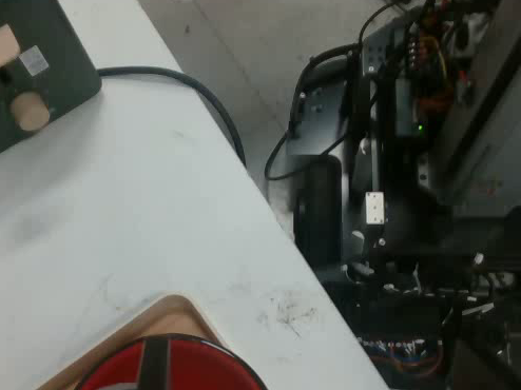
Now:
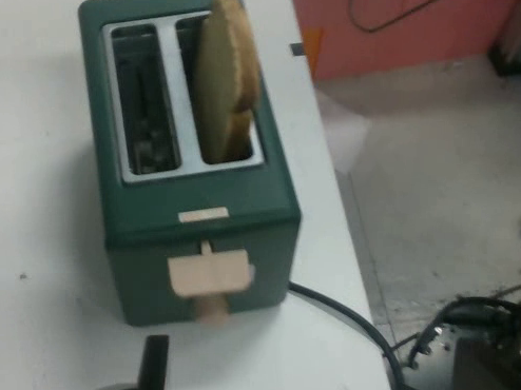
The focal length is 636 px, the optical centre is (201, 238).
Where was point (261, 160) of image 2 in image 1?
out of view
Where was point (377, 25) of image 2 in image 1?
out of view
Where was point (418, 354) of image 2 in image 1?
[297, 125]
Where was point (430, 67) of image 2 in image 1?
out of view
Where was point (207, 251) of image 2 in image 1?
out of view
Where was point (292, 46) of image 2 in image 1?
out of view
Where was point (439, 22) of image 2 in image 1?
out of view
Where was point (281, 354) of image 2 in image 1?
[116, 130]
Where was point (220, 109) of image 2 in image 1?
out of view
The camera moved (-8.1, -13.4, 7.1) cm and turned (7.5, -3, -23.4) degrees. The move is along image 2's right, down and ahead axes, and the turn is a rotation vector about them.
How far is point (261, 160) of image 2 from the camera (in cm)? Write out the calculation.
Match in image 1: out of view, so can't triangulate
Depth ≈ 41.7 cm
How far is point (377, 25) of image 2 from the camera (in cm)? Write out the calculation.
Match in image 1: out of view, so can't triangulate
Depth ≈ 127.3 cm
